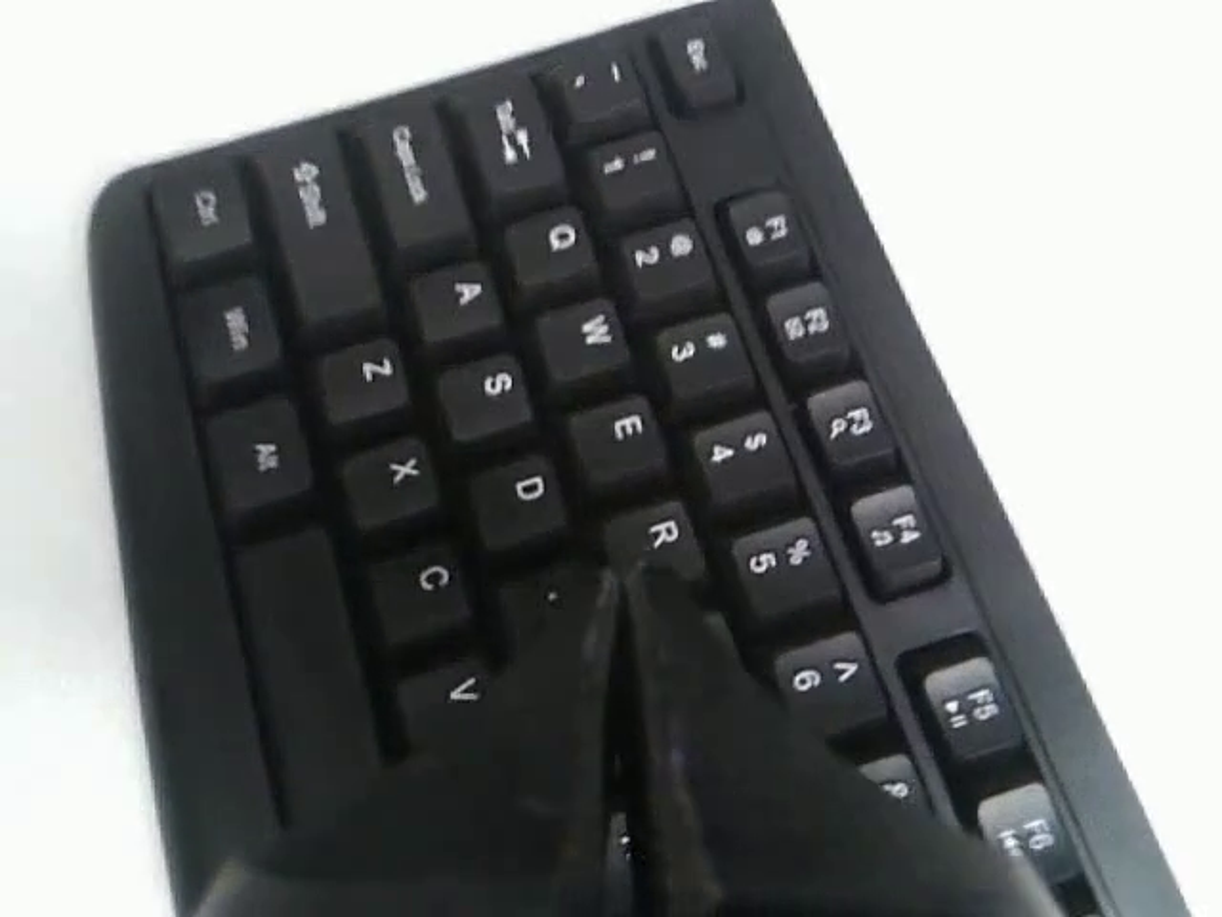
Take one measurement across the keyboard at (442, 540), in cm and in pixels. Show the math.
Real size ~ 14.1 cm
Opposite edges: (127, 592), (974, 454)
Size in the image = sqrt((974 - 127)**2 + (592 - 454)**2) = 858 px
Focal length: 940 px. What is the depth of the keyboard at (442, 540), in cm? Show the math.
Depth = focal length * real size / size in the image = 940 * 14.1 / 858 = 15.4 cm
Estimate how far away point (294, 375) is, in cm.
16.0
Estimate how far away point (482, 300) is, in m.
0.162
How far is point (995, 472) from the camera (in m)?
0.169
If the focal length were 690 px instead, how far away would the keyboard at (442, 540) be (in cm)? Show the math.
Depth = focal length * real size / size in the image = 690 * 14.1 / 858 = 11.3 cm
